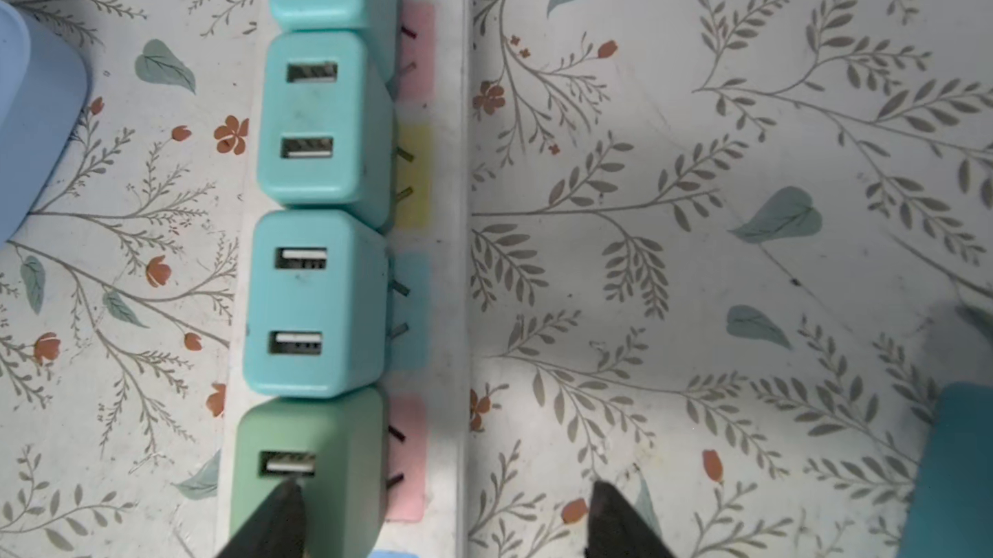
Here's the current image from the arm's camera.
Work out where to send the fingers, relative to themselves, to reach the green plug at x=324, y=436.
A: 25 mm to the right, 7 mm up, 11 mm forward B: 25 mm to the left, 7 mm up, 11 mm forward
B

Does the light-blue adapter at x=981, y=519 appear on the right-hand side relative to the gripper?
A: Yes B: No
A

Question for the scene: gripper goes 10 mm ahead in its facing direction — is the light-blue adapter at x=981, y=519 still beyond it?
A: Yes B: No
A

How much should the hand move in the plane normal to the approach direction to point right at the white power strip at x=450, y=214?
A: 3 mm to the right, 27 mm down B: 3 mm to the right, 27 mm up
B

